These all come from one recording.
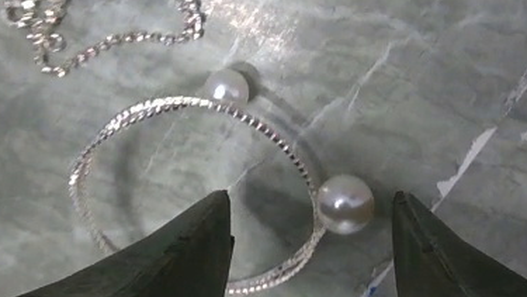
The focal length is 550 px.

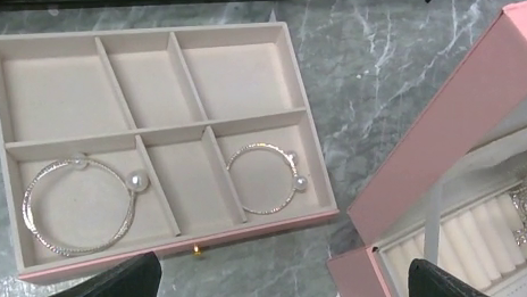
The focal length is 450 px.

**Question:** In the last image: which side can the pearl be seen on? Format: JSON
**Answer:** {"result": "left"}

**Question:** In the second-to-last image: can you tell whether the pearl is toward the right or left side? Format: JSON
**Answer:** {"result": "right"}

